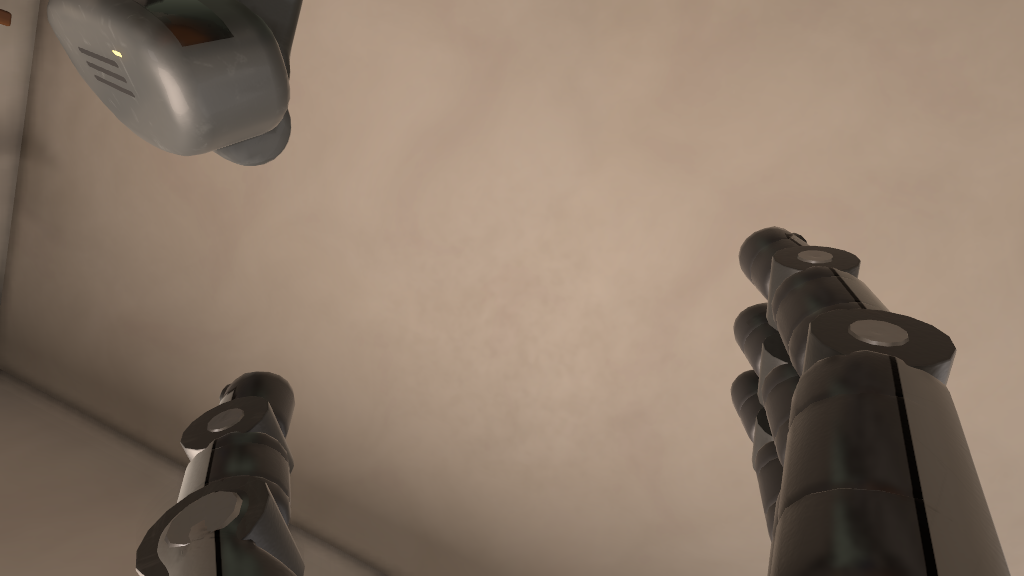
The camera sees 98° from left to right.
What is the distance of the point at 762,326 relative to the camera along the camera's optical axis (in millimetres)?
120

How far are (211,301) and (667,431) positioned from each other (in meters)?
1.235

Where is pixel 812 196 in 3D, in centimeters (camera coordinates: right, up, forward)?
(60.1, 18.3, 89.3)

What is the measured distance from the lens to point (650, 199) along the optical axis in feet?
3.143

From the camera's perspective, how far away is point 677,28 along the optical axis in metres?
0.906

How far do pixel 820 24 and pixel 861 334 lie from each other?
3.544 feet

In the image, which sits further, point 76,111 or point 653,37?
point 76,111

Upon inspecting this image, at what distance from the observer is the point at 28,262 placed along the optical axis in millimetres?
1353

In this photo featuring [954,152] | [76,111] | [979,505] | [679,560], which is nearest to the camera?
[979,505]

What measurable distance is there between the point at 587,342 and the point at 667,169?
41.5cm

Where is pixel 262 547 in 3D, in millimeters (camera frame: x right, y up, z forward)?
(-44, -46, 79)

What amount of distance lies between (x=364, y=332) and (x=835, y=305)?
1.156 m

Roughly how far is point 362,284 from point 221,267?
420 mm

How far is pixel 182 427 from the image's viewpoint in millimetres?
1309

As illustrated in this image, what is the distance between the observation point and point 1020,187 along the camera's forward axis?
821 mm

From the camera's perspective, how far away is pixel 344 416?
1.188 meters

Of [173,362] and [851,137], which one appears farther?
[173,362]

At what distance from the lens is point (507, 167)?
1013mm

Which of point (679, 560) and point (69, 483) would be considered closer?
point (679, 560)

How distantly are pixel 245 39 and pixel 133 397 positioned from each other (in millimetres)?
1542

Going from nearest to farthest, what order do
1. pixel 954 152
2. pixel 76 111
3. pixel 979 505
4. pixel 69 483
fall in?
pixel 979 505
pixel 954 152
pixel 69 483
pixel 76 111

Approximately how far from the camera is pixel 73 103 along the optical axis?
1.243 m

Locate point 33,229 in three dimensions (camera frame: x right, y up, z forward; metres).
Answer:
(-1.428, 0.175, 1.332)
